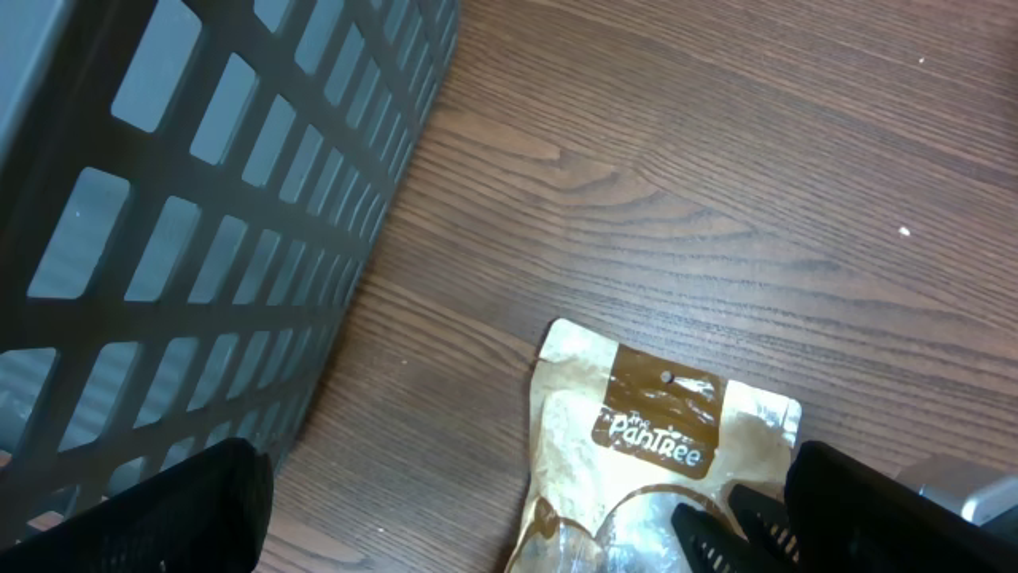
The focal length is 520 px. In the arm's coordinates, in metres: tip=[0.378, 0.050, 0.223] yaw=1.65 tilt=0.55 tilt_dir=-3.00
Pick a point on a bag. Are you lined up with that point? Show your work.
Bag: at (660, 430)
Going straight down, the gripper lands at: (522, 377)
Offset right in the image ≈ 0.081 m
Offset up in the image ≈ -0.028 m
Image right, in the arm's axes = (cos(yaw), sin(yaw)) = (cos(1.65), sin(1.65)) = (-0.079, 0.997)
Image up, in the arm's axes = (-sin(yaw), cos(yaw)) = (-0.997, -0.079)
Move = offset right × image right + offset up × image up = 0.081 × (-0.079, 0.997) + (-0.028) × (-0.997, -0.079) = (0.022, 0.083) m
Target = tip + move = (0.378, 0.050) + (0.022, 0.083) = (0.400, 0.133) m
Length of the move = √(0.022² + 0.083²) = 0.086 m
Lined up (within 0.02 m)? 0.086 ≥ 0.02, so no
